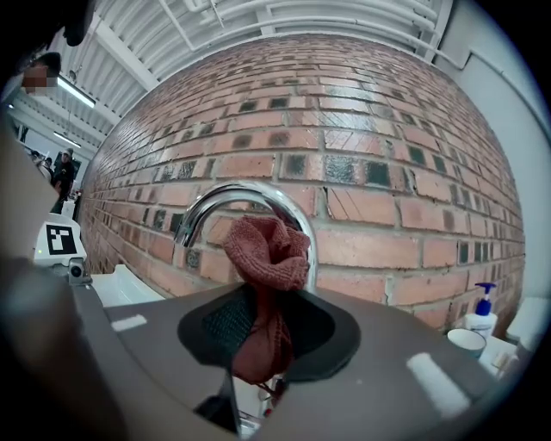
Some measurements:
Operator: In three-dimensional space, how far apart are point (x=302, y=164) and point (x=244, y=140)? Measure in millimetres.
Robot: 132 mm.
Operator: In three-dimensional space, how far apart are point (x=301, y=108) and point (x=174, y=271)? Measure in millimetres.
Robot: 437 mm.
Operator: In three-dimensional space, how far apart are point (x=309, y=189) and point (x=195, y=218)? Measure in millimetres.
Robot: 160 mm.
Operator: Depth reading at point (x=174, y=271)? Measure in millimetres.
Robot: 214 mm.
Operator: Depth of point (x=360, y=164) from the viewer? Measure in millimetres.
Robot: 187 mm.
